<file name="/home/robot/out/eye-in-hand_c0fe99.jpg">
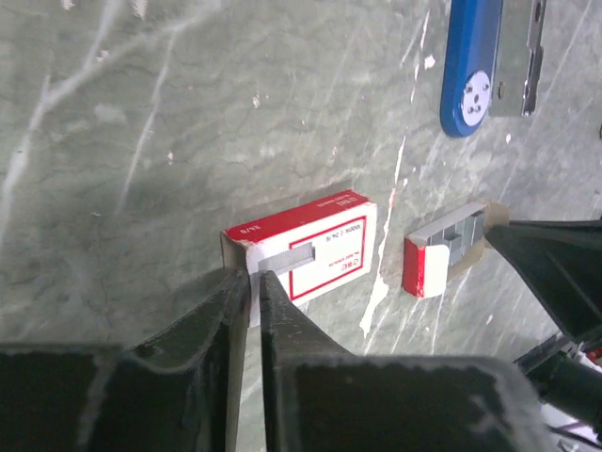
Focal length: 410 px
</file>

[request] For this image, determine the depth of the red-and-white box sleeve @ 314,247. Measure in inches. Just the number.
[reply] 7
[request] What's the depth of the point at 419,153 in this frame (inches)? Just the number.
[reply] 9
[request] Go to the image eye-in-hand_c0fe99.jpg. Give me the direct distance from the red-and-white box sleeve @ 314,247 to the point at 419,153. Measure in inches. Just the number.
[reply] 4
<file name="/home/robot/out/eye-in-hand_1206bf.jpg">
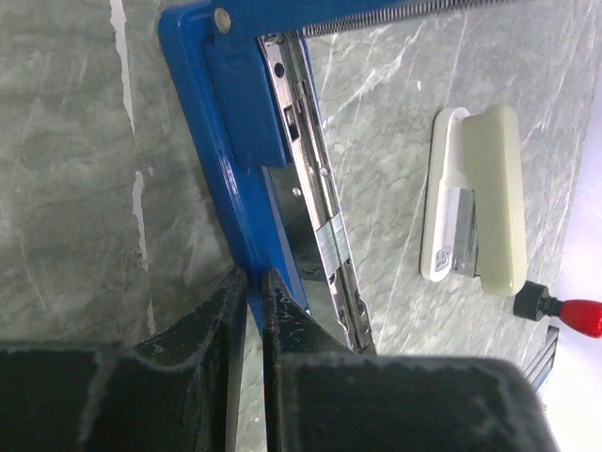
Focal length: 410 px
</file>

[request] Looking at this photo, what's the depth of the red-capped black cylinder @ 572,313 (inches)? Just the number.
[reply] 17
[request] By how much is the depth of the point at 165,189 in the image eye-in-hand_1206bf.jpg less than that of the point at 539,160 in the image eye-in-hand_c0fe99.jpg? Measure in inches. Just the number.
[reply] 8
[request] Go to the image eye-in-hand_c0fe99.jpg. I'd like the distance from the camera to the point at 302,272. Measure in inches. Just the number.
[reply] 6
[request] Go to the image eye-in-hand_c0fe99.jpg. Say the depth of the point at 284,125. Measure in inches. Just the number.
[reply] 6
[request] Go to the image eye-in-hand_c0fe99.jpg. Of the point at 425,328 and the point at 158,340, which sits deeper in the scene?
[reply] point at 425,328
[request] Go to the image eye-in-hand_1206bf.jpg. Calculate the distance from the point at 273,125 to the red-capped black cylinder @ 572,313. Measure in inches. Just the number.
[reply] 17
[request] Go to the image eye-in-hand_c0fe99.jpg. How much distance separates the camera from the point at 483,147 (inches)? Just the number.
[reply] 11
